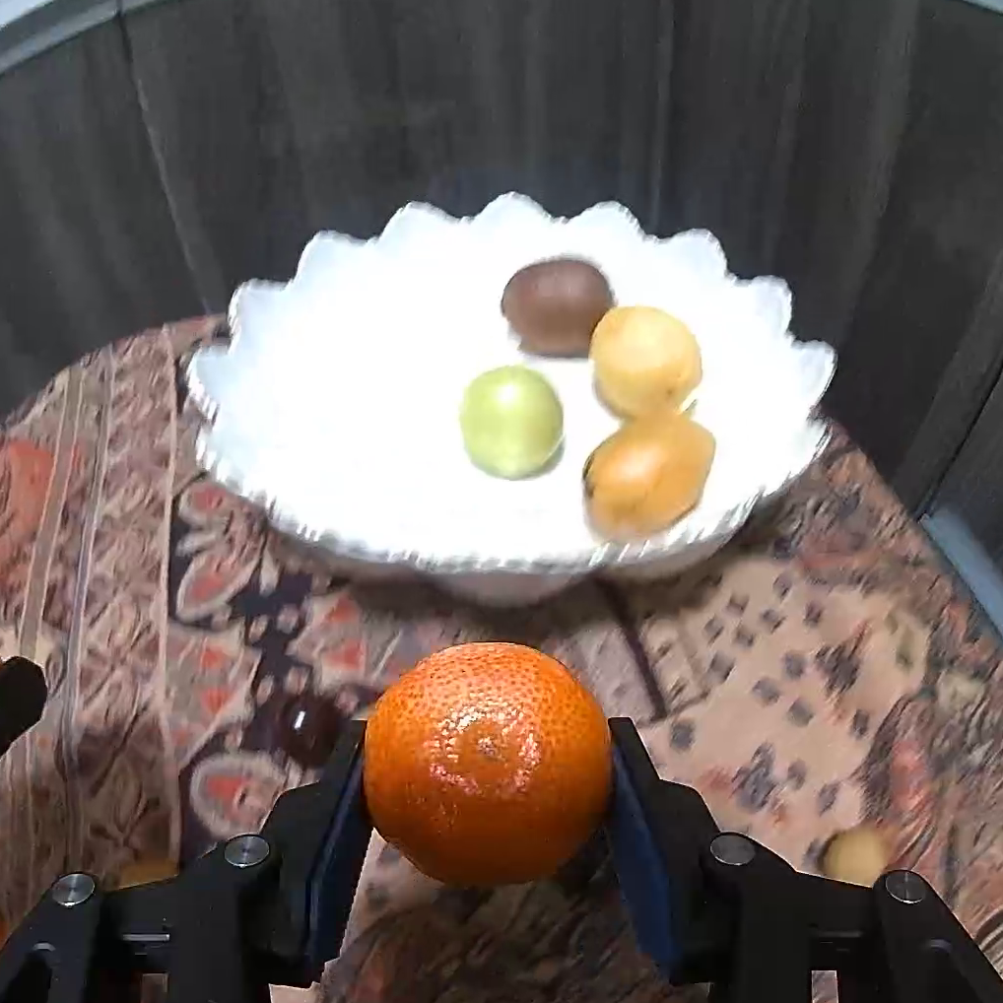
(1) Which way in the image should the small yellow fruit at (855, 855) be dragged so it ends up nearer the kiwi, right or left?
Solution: left
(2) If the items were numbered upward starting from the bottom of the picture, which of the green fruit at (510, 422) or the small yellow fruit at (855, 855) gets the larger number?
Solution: the green fruit
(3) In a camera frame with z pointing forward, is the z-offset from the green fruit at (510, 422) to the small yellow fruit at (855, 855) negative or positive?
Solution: negative
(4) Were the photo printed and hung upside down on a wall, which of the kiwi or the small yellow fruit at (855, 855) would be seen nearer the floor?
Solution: the kiwi
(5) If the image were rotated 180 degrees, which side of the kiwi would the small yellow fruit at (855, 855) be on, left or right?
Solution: left
